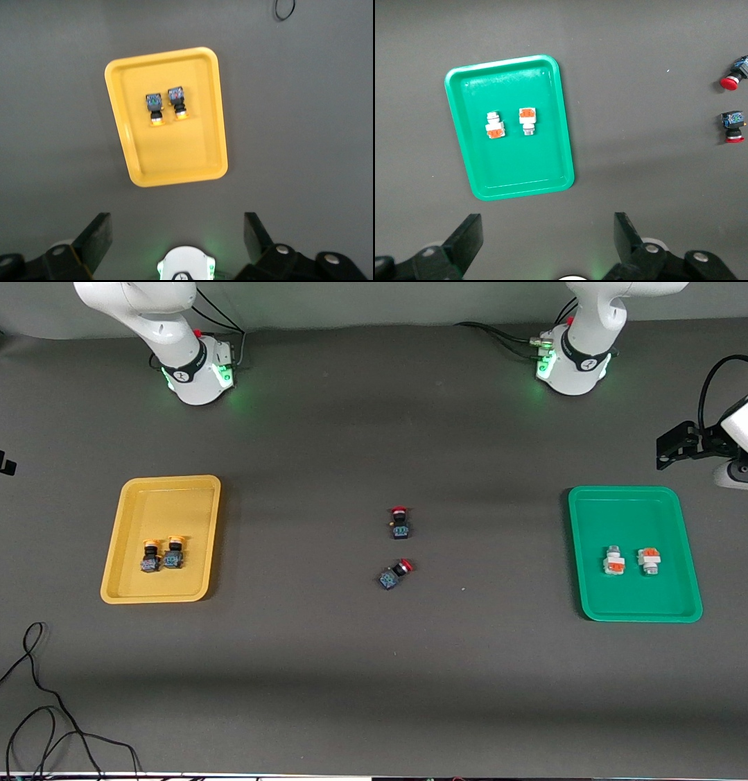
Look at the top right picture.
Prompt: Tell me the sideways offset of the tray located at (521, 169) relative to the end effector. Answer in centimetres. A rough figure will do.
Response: left: 10 centimetres

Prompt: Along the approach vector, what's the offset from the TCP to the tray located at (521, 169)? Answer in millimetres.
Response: around 423 millimetres

